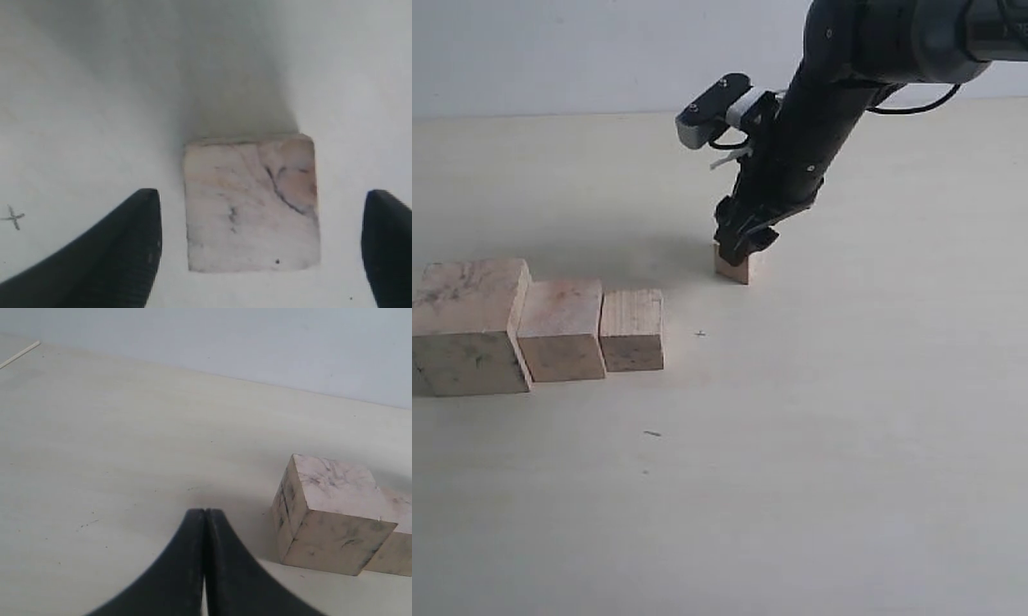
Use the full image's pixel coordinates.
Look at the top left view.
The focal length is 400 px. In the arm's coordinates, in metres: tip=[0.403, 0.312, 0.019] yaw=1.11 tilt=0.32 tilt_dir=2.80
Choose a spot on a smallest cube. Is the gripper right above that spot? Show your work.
Smallest cube: pixel (252, 204)
Where the gripper would land: (258, 213)
Error right in the image ≈ -0.002 m
Error up in the image ≈ 0.002 m
Image right, in the arm's axes = (cos(yaw), sin(yaw)) = (cos(1.11), sin(1.11)) = (0.445, 0.896)
Image up, in the arm's axes = (-sin(yaw), cos(yaw)) = (-0.896, 0.445)
Move = error right * image right + error up * image up = -0.002 * (0.445, 0.896) + 0.002 * (-0.896, 0.445) = (-0.003, -0.001) m
New position = tip + move = (0.403, 0.312) + (-0.003, -0.001) = (0.400, 0.311) m
Length of the move = sqrt((-0.003)^2 + (-0.001)^2) = 0.003 m
Lined up (within 0.02 m)? 0.003 < 0.02, so yes
